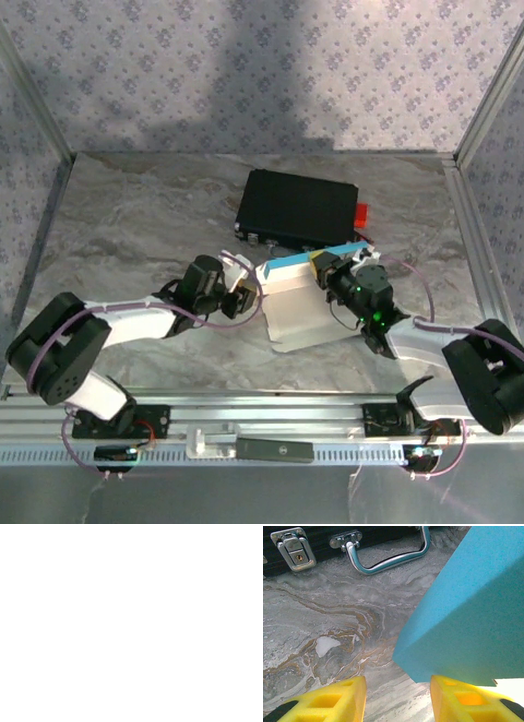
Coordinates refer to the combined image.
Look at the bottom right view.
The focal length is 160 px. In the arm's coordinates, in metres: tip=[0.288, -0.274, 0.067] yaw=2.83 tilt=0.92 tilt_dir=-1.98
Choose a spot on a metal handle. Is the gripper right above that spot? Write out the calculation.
Metal handle: at (385, 560)
Spot straight below the gripper: (390, 691)
Offset right in the image ≈ -0.009 m
Offset up in the image ≈ 0.139 m
Image right, in the arm's axes = (cos(yaw), sin(yaw)) = (cos(2.83), sin(2.83)) = (-0.952, 0.307)
Image up, in the arm's axes = (-sin(yaw), cos(yaw)) = (-0.307, -0.952)
Move = offset right × image right + offset up × image up = -0.009 × (-0.952, 0.307) + 0.139 × (-0.307, -0.952) = (-0.034, -0.135) m
Goal = tip + move = (0.288, -0.274) + (-0.034, -0.135) = (0.254, -0.409) m
Length of the move = √((-0.034)² + (-0.135)²) = 0.139 m
Lined up (within 0.02 m)? 0.139 ≥ 0.02, so no
